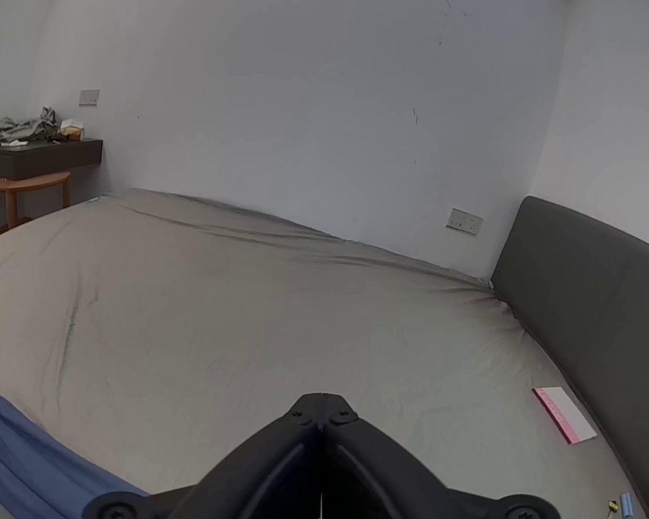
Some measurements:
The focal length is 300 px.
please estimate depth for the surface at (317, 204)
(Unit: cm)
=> 137.0 centimeters
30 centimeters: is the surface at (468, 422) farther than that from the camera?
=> yes
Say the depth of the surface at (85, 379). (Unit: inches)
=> 14.4 inches
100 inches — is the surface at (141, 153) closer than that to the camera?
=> yes
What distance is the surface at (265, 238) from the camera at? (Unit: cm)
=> 114.7 centimeters
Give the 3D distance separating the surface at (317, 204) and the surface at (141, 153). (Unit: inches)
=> 39.4 inches
